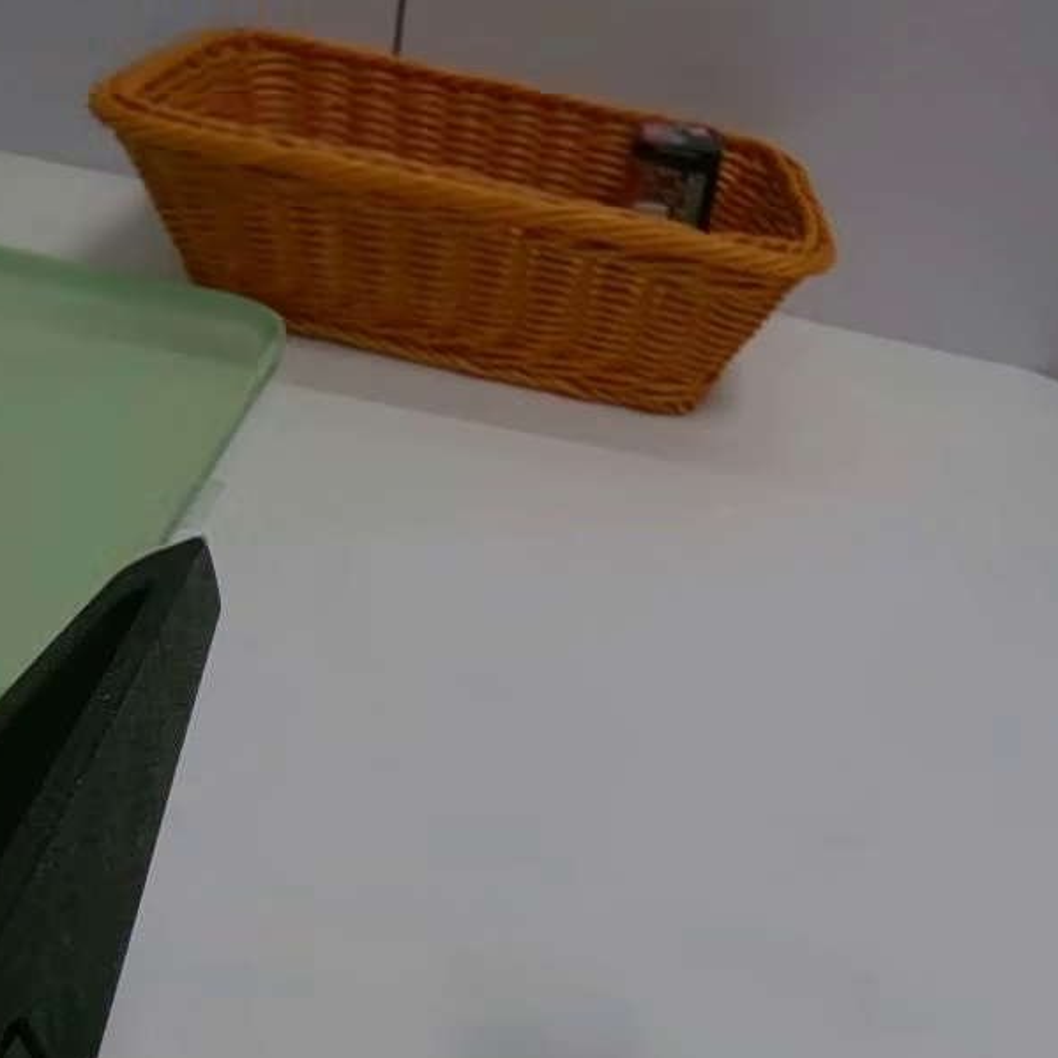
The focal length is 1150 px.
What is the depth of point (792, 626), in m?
0.384
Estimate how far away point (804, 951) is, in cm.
27.0
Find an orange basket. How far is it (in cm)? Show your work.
Pixel: (472, 246)
Edge pixels: (93, 114), (780, 307)
Size in pixels = √((780 - 93)² + (307 - 114)²) = 714 px
Physical size ≈ 26.5 cm
Distance = focal length × physical size / size in pixels = 1150 × 26.5 / 714 = 42.7 cm
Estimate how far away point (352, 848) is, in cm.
26.9
